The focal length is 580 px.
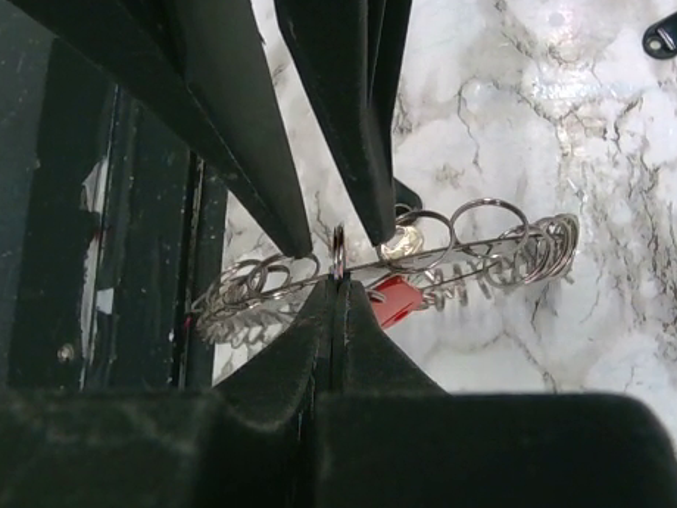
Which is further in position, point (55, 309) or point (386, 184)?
point (55, 309)

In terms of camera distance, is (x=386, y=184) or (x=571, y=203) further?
(x=571, y=203)

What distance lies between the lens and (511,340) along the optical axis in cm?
31.4

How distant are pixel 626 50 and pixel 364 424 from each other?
13.70 inches

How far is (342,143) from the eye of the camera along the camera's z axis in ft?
0.393

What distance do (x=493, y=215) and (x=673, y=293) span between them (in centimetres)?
10.1

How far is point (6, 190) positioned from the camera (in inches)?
16.64

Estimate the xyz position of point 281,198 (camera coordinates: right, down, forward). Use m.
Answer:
(-0.014, -0.014, 0.145)

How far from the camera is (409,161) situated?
34.3 cm

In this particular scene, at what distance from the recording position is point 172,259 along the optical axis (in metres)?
0.380

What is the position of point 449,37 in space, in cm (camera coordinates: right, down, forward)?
(6.8, -13.3, 34.5)

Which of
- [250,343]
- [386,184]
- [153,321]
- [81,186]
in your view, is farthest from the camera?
[81,186]

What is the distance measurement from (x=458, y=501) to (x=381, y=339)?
0.073 metres

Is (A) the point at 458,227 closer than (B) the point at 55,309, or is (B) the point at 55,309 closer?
(A) the point at 458,227

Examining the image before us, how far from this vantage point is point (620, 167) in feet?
1.011

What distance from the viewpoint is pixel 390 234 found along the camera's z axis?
0.148 metres

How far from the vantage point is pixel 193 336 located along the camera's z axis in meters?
0.372

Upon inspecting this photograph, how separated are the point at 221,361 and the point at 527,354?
180mm

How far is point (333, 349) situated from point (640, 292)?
25.4 cm

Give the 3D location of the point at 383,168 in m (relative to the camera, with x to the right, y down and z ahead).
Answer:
(0.010, -0.020, 0.133)

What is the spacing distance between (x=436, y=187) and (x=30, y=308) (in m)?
0.285

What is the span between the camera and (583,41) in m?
0.322

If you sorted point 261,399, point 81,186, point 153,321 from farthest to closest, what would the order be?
point 81,186 > point 153,321 > point 261,399
